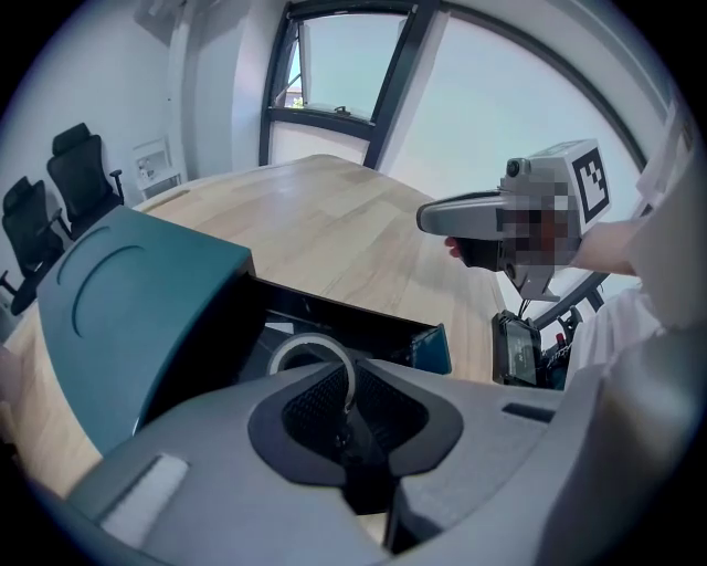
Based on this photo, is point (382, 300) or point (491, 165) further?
point (491, 165)

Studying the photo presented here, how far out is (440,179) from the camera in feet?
2.731

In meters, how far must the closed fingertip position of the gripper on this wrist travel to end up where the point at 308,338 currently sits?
0.041

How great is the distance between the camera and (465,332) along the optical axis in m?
0.201

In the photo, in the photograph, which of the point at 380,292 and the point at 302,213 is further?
the point at 302,213

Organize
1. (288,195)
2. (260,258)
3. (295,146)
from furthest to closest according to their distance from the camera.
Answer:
(295,146)
(288,195)
(260,258)

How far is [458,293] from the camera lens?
0.250 metres

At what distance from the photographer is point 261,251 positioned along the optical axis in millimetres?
201

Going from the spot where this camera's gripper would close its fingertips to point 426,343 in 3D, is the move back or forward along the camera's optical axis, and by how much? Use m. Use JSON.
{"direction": "forward", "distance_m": 0.030}

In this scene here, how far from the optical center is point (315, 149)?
98.6 cm

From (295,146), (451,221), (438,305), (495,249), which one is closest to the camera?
(451,221)

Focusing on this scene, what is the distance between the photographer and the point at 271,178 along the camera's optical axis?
356mm

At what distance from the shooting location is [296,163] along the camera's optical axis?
486mm

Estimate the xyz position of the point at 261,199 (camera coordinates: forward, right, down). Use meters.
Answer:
(0.283, -0.178, -0.159)

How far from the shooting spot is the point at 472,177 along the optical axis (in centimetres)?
73.9

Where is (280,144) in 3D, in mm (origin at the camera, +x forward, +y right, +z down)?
(1042, -576, -1087)

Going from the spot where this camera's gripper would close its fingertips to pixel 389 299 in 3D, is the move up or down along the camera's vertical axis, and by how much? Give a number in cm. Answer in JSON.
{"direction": "up", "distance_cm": 3.1}

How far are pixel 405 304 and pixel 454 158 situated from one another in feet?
3.326

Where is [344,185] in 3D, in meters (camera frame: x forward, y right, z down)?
(0.427, -0.024, -0.268)

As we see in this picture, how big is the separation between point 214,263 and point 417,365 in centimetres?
18.2

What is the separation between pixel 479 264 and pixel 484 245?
0.028m

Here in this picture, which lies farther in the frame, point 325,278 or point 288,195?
point 288,195

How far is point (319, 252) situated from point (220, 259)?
0.463 feet

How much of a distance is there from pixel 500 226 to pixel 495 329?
19.8cm

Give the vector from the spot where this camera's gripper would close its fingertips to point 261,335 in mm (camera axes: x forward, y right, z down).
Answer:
(25, -90, -4)

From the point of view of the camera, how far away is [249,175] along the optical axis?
34.8 centimetres

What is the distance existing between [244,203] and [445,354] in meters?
0.368
